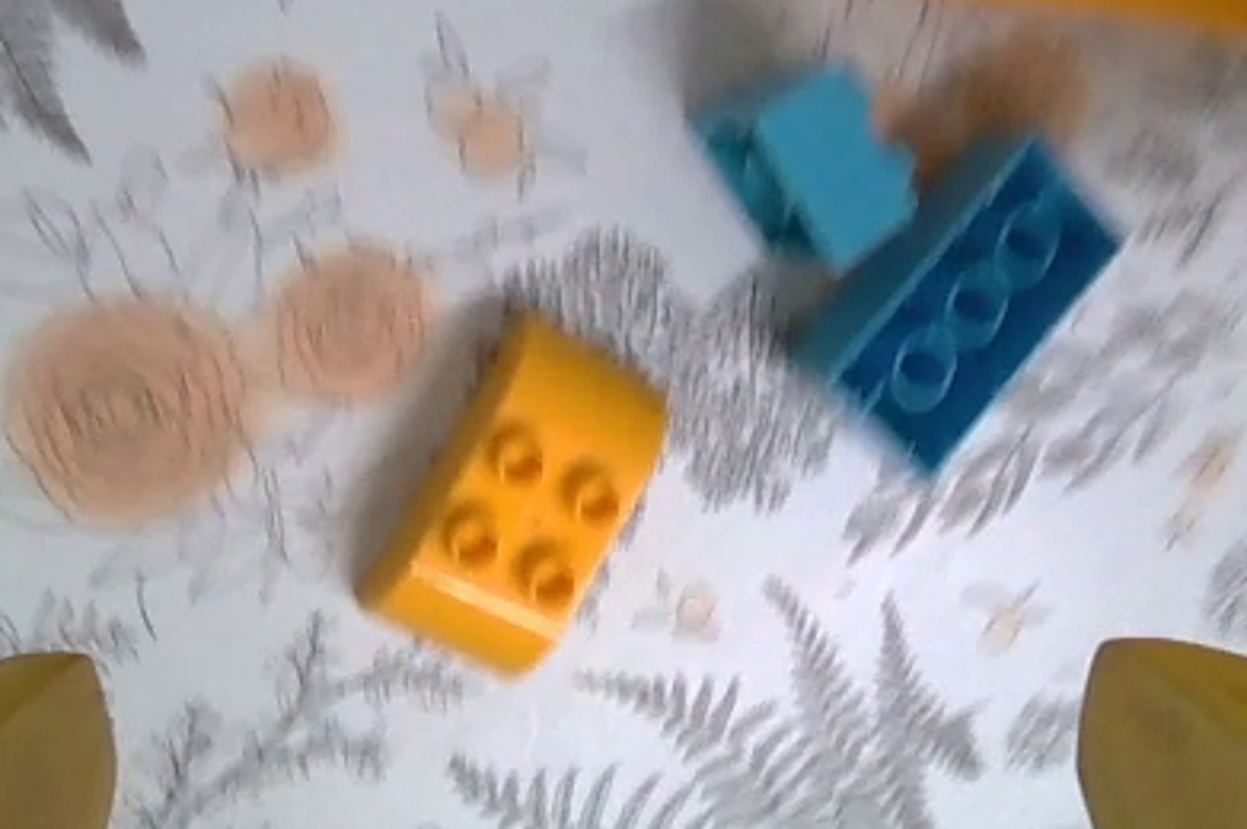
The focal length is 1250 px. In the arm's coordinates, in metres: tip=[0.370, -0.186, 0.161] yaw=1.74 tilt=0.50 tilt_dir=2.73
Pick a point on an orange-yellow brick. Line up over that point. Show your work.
Orange-yellow brick: pixel (515, 489)
Going straight down, the gripper lands at: (368, 406)
Error right in the picture ~ 0.022 m
Error up in the picture ~ -0.013 m
Picture right, in the arm's axes = (cos(yaw), sin(yaw)) = (cos(1.74), sin(1.74)) = (-0.168, 0.986)
Picture up, in the arm's axes = (-sin(yaw), cos(yaw)) = (-0.986, -0.168)
Move = error right * picture right + error up * picture up = 0.022 * (-0.168, 0.986) + (-0.013) * (-0.986, -0.168) = (0.009, 0.024) m
Target = tip + move = (0.370, -0.186) + (0.009, 0.024) = (0.379, -0.162) m
Length of the move = sqrt(0.009**2 + 0.024**2) = 0.026 m
Lined up before moving (within 0.02 m)? 0.026 >= 0.02, so no
